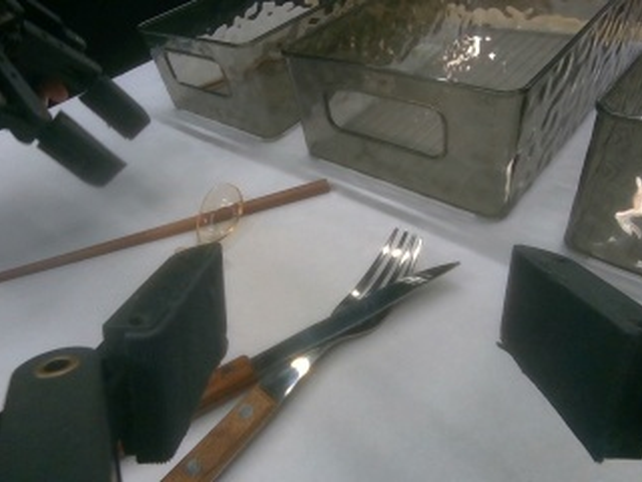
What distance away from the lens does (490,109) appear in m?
0.195

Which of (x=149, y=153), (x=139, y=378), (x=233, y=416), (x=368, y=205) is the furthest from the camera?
(x=149, y=153)

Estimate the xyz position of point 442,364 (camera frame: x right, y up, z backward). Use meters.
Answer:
(0.052, -0.053, -0.187)

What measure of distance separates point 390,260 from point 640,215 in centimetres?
11.3

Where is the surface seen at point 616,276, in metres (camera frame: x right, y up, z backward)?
(0.138, -0.016, -0.201)

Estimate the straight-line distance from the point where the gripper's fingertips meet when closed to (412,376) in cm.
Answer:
9.4

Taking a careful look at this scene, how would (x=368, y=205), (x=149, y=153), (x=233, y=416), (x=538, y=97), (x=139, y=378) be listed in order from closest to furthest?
(x=139, y=378) < (x=233, y=416) < (x=538, y=97) < (x=368, y=205) < (x=149, y=153)

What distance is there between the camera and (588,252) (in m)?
0.207

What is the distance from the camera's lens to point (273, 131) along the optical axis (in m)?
0.341

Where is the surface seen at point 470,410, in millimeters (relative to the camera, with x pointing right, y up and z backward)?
(59, -67, -171)

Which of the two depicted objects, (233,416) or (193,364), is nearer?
(193,364)

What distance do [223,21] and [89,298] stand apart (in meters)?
0.313

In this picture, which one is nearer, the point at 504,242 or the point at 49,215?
the point at 504,242

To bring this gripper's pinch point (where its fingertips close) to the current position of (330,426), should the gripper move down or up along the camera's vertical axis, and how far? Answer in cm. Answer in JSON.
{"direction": "down", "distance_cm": 6.9}

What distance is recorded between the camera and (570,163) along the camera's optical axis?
0.864ft

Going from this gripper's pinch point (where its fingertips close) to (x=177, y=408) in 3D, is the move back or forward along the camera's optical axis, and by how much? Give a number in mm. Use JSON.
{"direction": "back", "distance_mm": 41}

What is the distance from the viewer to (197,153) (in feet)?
1.163

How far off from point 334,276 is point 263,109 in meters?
0.157

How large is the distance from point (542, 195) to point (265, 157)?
0.192 m

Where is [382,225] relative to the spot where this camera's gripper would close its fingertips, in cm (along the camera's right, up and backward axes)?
(2.6, 1.5, -14.3)

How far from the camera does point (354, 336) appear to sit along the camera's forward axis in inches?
8.03

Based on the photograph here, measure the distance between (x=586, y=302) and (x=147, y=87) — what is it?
496 mm

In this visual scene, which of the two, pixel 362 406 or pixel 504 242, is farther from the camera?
pixel 504 242

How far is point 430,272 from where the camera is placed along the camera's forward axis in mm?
214

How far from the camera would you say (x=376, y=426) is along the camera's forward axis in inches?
6.82

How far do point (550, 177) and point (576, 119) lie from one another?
48 mm

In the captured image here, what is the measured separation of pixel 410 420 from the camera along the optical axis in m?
0.172
